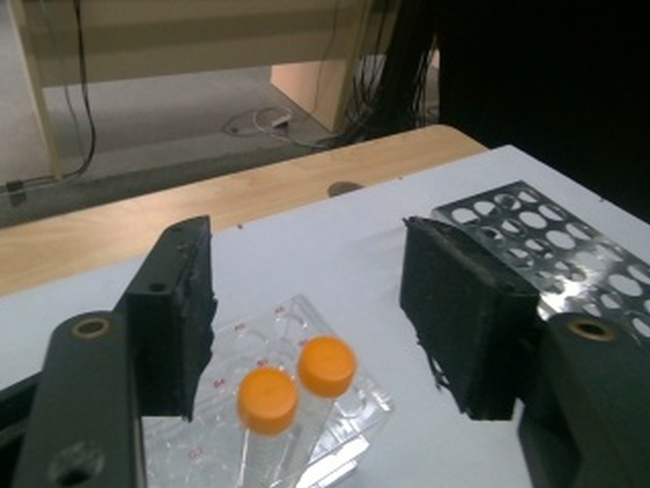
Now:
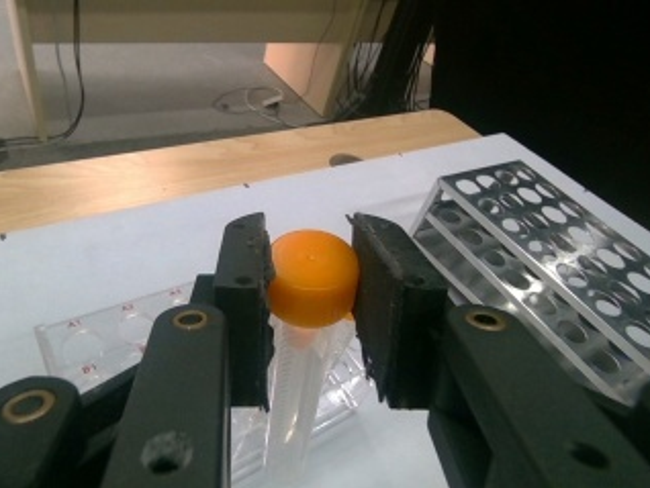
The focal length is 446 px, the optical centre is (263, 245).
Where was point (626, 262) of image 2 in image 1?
[643, 287]
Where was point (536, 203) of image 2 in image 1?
[540, 227]
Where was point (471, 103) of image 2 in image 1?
[481, 108]
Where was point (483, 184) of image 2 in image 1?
[481, 212]
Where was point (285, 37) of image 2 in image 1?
[288, 58]
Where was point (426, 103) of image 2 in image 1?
[436, 109]
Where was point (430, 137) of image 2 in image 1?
[432, 155]
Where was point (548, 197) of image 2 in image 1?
[554, 219]
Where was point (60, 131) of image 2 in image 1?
[74, 168]
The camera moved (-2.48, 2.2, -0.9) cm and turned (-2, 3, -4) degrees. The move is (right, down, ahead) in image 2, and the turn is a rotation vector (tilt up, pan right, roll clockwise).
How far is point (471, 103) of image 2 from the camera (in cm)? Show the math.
Match in image 1: (481, 108)
Lens distortion: small
Without the rotation = (481, 108) rotated by (2, -3, 4) degrees = (464, 109)
Parallax in x = 464 - 471 = -7 px, too small to triangulate
Depth by eye ~ 131.0 cm
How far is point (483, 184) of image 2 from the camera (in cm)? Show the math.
Match in image 1: (481, 212)
Lens distortion: small
Without the rotation = (481, 212) rotated by (2, -3, 4) degrees = (456, 211)
Parallax in x = 456 - 483 = -27 px
Pixels from centre = 456 - 263 = 193 px
Depth = (focal length * move right - pixels from centre * move ahead) / parallax = (446 * (-2.48) - 193 * (-0.9)) / (-27) = (-1106.08 - (-173.7)) / (-27) = -932.38 / (-27) = 34.5 cm
